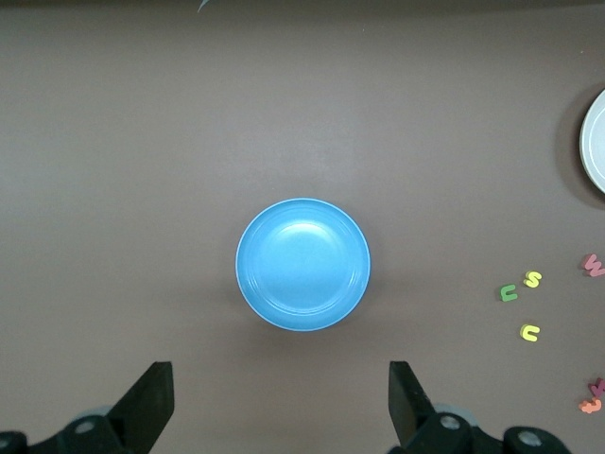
Report the depth value at the point at 540,340. Answer: Roughly 0.569 meters.
Give me the depth of the point at 543,126. Answer: Roughly 0.549 meters.
the camera and the point at 95,356 more than 0.38 meters apart? (Y/N) Answer: Y.
distance camera the point at 79,392 Answer: Roughly 0.575 meters.
depth from camera for the point at 539,232 Answer: Roughly 0.559 meters.
I want to know how far the point at 415,197 is from the camera. Answer: Roughly 0.556 meters.
